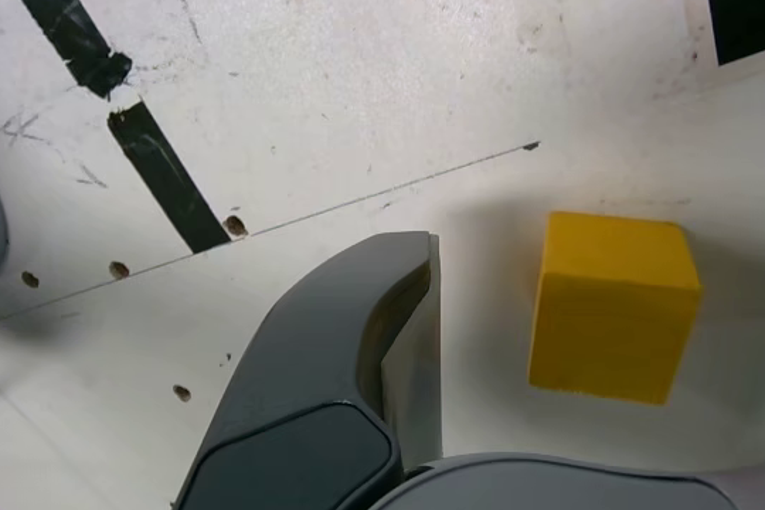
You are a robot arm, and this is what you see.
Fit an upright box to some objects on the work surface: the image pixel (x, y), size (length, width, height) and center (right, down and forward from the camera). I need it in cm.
yellow cube: [618, 299], [3.8, 3.6, 4.7], [6.5, 1.1, 15.8] cm

